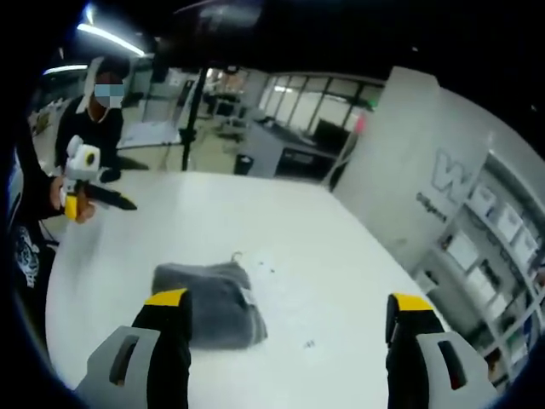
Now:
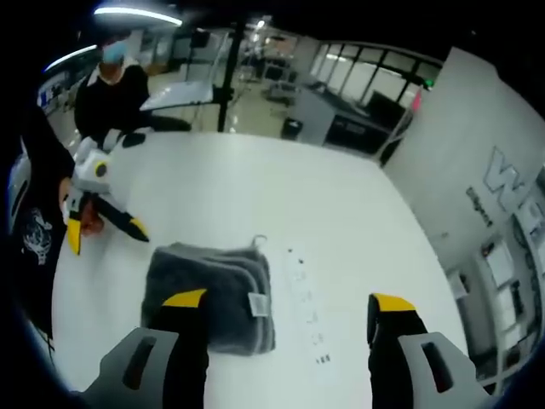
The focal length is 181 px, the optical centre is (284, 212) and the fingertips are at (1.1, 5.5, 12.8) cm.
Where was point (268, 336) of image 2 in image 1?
[260, 324]
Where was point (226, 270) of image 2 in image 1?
[217, 278]
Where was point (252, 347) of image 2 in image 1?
[248, 338]
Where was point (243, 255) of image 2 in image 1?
[227, 267]
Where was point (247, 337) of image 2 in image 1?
[243, 330]
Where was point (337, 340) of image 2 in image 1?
[319, 329]
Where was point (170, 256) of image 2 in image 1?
[170, 270]
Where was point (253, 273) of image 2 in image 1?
[239, 278]
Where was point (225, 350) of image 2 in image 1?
[223, 343]
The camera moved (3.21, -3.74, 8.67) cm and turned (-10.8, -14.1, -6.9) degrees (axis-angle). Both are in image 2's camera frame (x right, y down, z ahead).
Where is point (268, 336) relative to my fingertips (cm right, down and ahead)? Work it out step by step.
Same point in image 1: (260, 324)
Lens distortion: too large to triangulate
Depth by eye ≈ 20.6 cm
Right of the camera ≈ -2.2 cm
Down from the camera ≈ 17.0 cm
Offset = (right, down, depth) - fingertips = (-2.2, 17.0, 20.6) - (1.1, 5.5, 12.8) = (-3.3, 11.5, 7.8) cm
Is that point where the fingertips would close? no
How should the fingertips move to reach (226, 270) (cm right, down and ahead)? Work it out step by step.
Same point in image 1: (217, 278)
Lens distortion: small
Without the rotation = (217, 278) rotated by (10.8, 14.1, 6.9) degrees = (261, 234)
Disparity in y = 234 - 270 = -36 px
Pixels from centre = 234 - 212 = 22 px
Depth = (focal length · move down - pixels from centre · move ahead) / disparity = (181 · (-3.74) - 22 · 8.67) / (-36) = (-676.94 - 190.74) / (-36) = -867.68 / (-36) = 24.1 cm
Right of the camera ≈ -8.3 cm
Down from the camera ≈ 8.3 cm
Offset = (right, down, depth) - fingertips = (-8.3, 8.3, 24.1) - (1.1, 5.5, 12.8) = (-9.4, 2.8, 11.3) cm
Is that point where the fingertips would close? no
